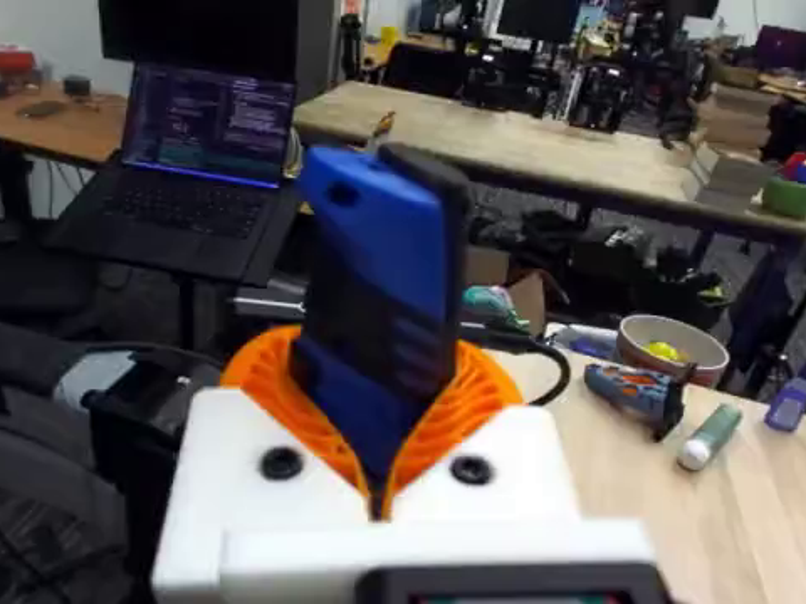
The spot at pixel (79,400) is 196 millimetres above the tabletop.
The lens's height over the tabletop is 434 millimetres.
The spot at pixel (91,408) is 197 millimetres above the tabletop.
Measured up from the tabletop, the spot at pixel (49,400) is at 189 millimetres.
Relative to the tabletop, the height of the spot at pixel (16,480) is 106 millimetres.
